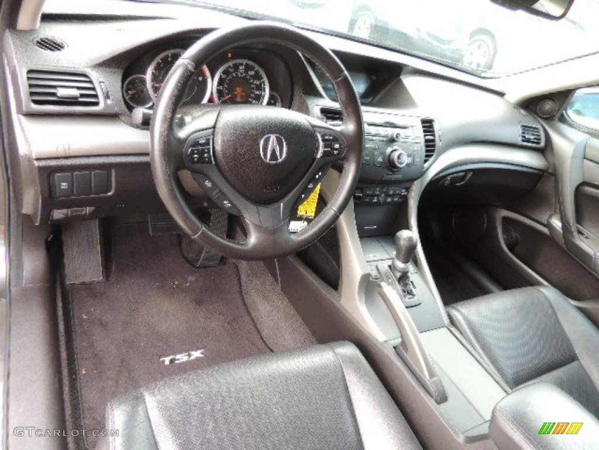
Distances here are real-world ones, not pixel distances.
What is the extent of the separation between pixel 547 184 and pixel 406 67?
93 centimetres

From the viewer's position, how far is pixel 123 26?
1.40 meters

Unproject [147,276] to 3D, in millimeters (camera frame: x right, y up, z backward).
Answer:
(-617, -208, -1991)

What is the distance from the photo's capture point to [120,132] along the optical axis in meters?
1.33

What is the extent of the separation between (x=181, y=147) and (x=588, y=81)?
6.01 ft

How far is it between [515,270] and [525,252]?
0.33 feet

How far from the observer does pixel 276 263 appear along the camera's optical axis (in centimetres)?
197

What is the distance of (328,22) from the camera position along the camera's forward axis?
203 cm

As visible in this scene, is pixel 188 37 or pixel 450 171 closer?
pixel 188 37

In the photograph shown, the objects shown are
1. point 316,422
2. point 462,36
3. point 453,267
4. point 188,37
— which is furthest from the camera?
point 462,36

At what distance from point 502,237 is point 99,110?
2.02m

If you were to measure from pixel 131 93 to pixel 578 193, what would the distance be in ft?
6.33

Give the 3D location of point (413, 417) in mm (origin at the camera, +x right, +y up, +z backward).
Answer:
(295, -496, -1265)

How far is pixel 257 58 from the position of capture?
1.53m

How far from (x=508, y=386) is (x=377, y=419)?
1.61 ft

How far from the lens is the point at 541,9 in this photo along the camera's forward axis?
158cm

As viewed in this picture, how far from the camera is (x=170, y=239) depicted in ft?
6.88

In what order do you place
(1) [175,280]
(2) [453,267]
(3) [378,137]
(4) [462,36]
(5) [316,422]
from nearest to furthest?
(5) [316,422] < (3) [378,137] < (1) [175,280] < (2) [453,267] < (4) [462,36]

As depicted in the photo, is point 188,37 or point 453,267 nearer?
point 188,37

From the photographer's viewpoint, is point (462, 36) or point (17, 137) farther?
point (462, 36)

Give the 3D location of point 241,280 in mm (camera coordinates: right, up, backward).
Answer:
(-246, -236, -2072)

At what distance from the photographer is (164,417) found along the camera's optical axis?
0.99 m

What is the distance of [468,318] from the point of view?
1551mm
